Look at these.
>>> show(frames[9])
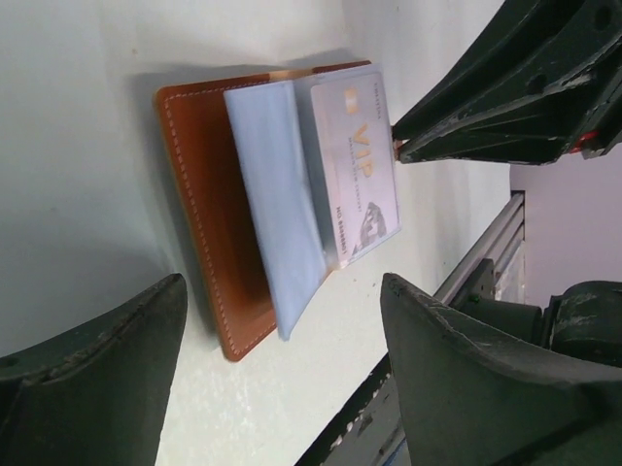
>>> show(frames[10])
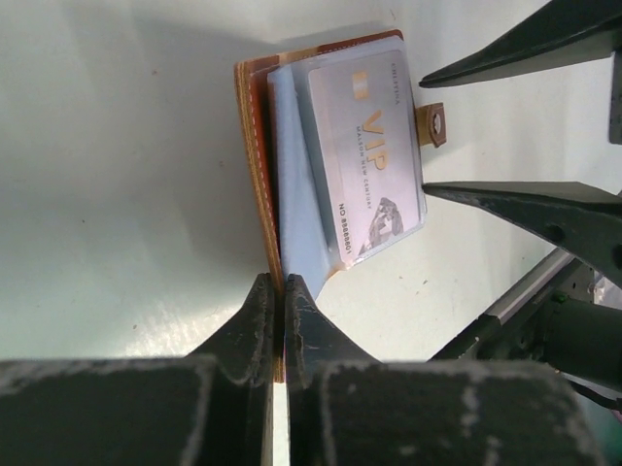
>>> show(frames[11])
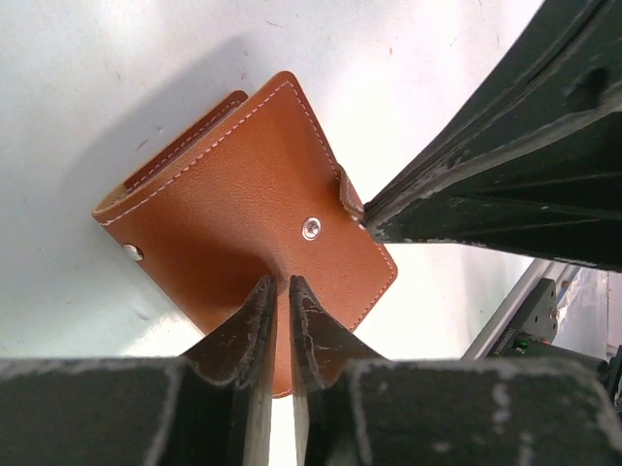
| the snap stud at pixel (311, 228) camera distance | 0.153 m. |
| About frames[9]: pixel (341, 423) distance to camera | 0.249 m. |
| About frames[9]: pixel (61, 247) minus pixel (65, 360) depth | 0.044 m. |
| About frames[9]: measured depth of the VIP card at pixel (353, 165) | 0.210 m. |
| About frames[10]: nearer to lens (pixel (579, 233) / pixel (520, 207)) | Pixel (579, 233). |
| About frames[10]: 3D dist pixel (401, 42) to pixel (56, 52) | 0.143 m. |
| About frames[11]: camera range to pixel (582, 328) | 0.524 m. |
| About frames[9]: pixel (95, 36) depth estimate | 0.122 m. |
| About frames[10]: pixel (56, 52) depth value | 0.125 m. |
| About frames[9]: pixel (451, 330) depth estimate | 0.095 m. |
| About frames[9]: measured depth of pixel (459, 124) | 0.208 m. |
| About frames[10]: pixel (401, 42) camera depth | 0.195 m. |
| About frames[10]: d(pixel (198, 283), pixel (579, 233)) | 0.139 m. |
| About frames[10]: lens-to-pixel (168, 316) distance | 0.160 m. |
